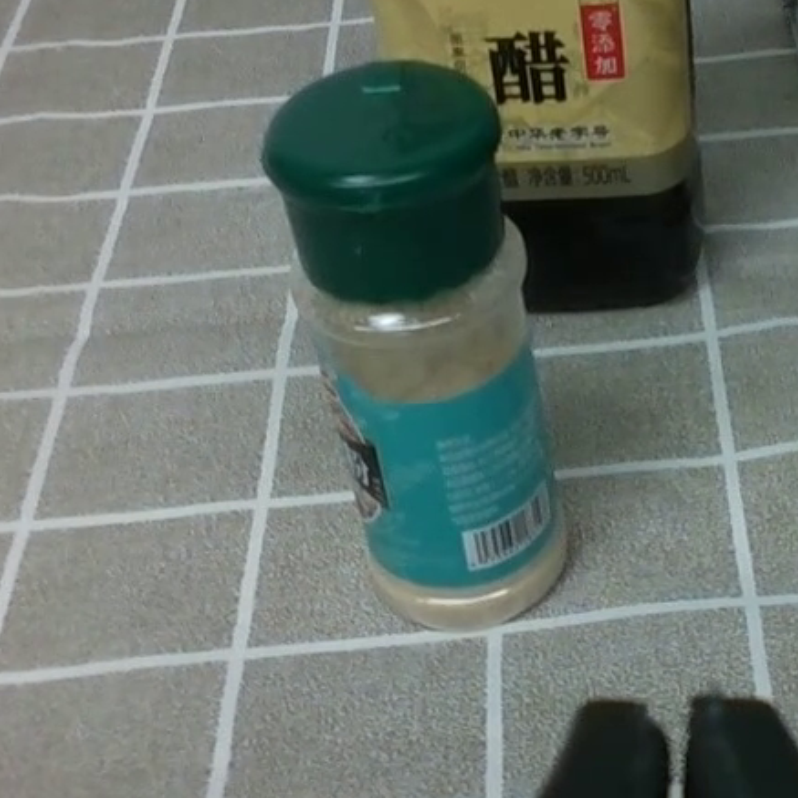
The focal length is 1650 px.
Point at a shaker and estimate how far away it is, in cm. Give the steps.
Pixel: (420, 342)
Endpoints: (323, 372), (527, 318)
Apparent span = sqrt((527 - 323)^2 + (372 - 318)^2) = 211 px
Actual span ≈ 3.4 cm
Depth = focal length * actual span / apparent span = 1650 * 3.4 / 211 = 26.6 cm
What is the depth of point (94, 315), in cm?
38.4
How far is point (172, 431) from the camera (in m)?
0.351
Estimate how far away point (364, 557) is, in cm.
31.9
